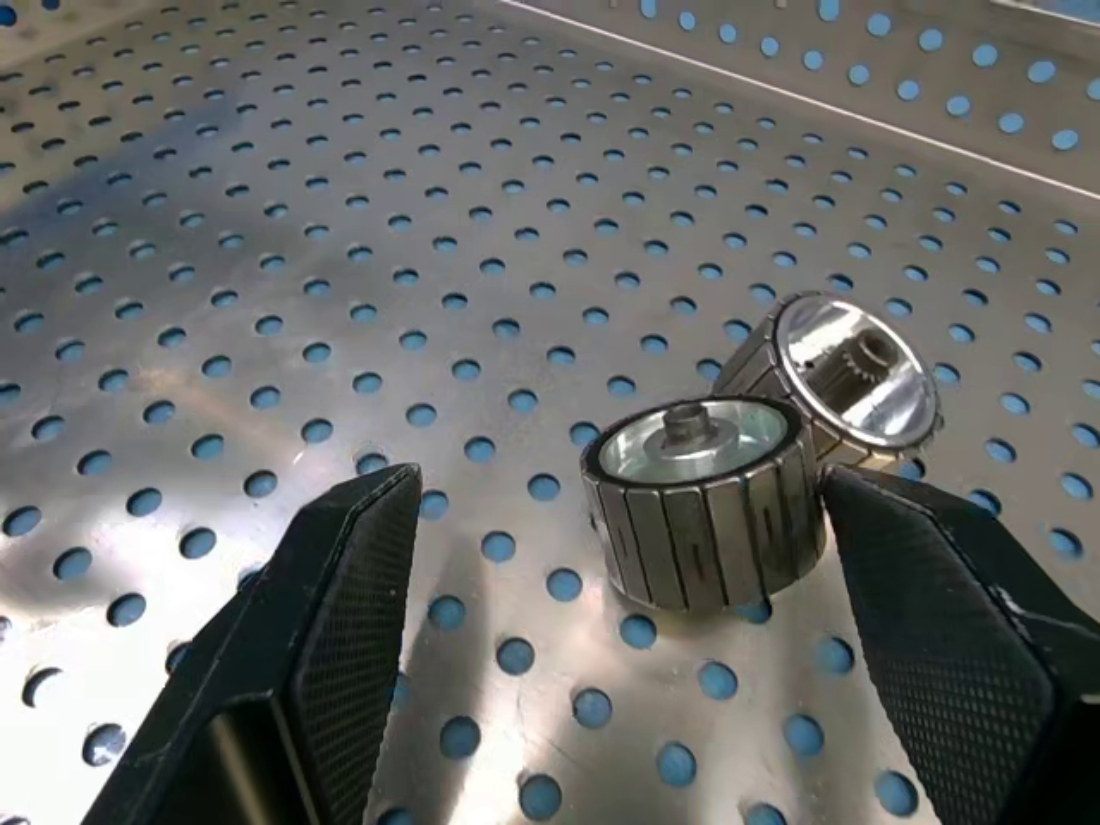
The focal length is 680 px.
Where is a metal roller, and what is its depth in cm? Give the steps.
Pixel: (705, 506)
Endpoints: (595, 522), (814, 487)
Span in pixels = sqrt((814 - 595)^2 + (522 - 487)^2) = 222 px
Physical span: about 3.2 cm
Depth = focal length * physical span / span in pixels = 680 * 3.2 / 222 = 9.8 cm
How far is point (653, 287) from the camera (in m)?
0.168
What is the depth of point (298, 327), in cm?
15.5
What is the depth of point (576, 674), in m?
0.112
